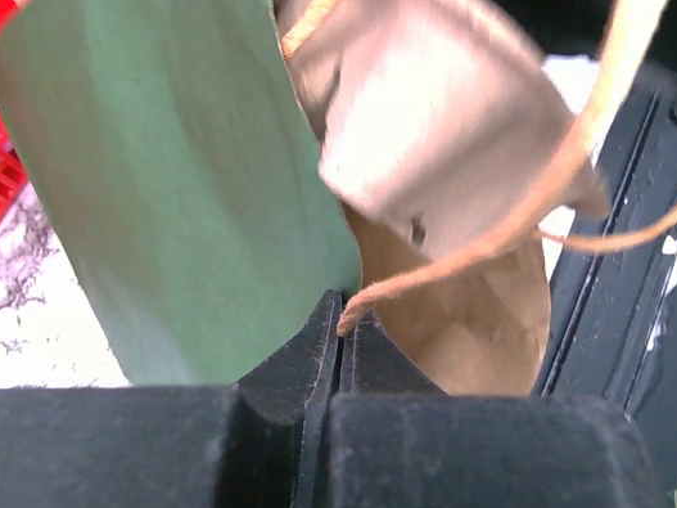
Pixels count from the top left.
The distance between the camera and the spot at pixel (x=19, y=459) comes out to 33 millimeters.
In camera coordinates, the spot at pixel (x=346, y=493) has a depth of 30 millimeters.
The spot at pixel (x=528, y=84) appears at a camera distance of 93 millimeters.
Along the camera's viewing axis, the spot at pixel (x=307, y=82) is 123 millimeters out.
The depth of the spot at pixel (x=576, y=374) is 412 millimeters.
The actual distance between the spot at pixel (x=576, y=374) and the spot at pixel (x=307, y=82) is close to 384 millimeters.
